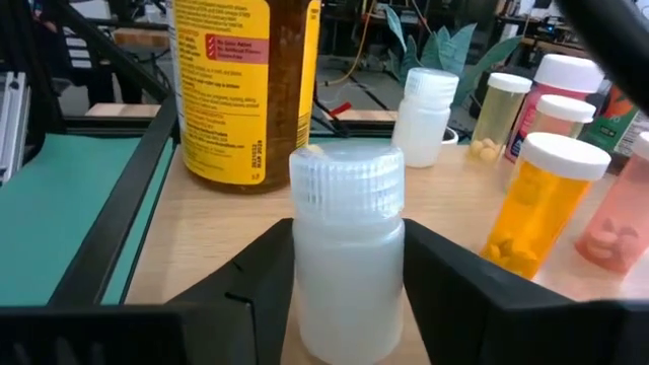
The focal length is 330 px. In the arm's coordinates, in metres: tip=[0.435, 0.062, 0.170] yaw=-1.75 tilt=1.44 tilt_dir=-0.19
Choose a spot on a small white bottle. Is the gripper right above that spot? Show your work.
Small white bottle: pixel (347, 233)
Spot straight below the gripper: (354, 237)
Offset right in the image ≈ -0.006 m
Offset up in the image ≈ -0.019 m
Image right, in the arm's axes = (cos(yaw), sin(yaw)) = (cos(-1.75), sin(-1.75)) = (-0.178, -0.984)
Image up, in the arm's axes = (-sin(yaw), cos(yaw)) = (0.984, -0.178)
Move = offset right × image right + offset up × image up = -0.006 × (-0.178, -0.984) + (-0.019) × (0.984, -0.178) = (-0.018, 0.009) m
Target = tip + move = (0.435, 0.062) + (-0.018, 0.009) = (0.417, 0.071) m
Distance to move = √((-0.018)² + 0.009²) = 0.02012 m
Lined up (within 0.02 m)? 0.02012 ≥ 0.02, so no
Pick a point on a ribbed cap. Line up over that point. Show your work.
Ribbed cap: pixel (348, 185)
Spot straight below the gripper: (354, 237)
Offset right in the image ≈ -0.006 m
Offset up in the image ≈ -0.015 m, ignoring height (the point only appears above the landing spot because of the viewpoint)
Image right, in the arm's axes = (cos(yaw), sin(yaw)) = (cos(-1.75), sin(-1.75)) = (-0.178, -0.984)
Image up, in the arm's axes = (-sin(yaw), cos(yaw)) = (0.984, -0.178)
Move = offset right × image right + offset up × image up = -0.006 × (-0.178, -0.984) + (-0.015) × (0.984, -0.178) = (-0.014, 0.009) m
Target = tip + move = (0.435, 0.062) + (-0.014, 0.009) = (0.421, 0.071) m
Distance to move = √((-0.014)² + 0.009²) = 0.017 m
Already lined up (within 0.02 m)? 0.017 < 0.02, so yes
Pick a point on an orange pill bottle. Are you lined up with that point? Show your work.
Orange pill bottle: pixel (543, 204)
Spot straight below the gripper: (354, 237)
Offset right in the image ≈ 0.070 m
Offset up in the image ≈ 0.015 m
Image right, in the arm's axes = (cos(yaw), sin(yaw)) = (cos(-1.75), sin(-1.75)) = (-0.178, -0.984)
Image up, in the arm's axes = (-sin(yaw), cos(yaw)) = (0.984, -0.178)
Move = offset right × image right + offset up × image up = 0.070 × (-0.178, -0.984) + 0.015 × (0.984, -0.178) = (0.002, -0.072) m
Target = tip + move = (0.435, 0.062) + (0.002, -0.072) = (0.437, -0.010) m
Distance to move = √(0.002² + (-0.072)²) = 0.072 m
Lined up (within 0.02 m)? 0.072 ≥ 0.02, so no
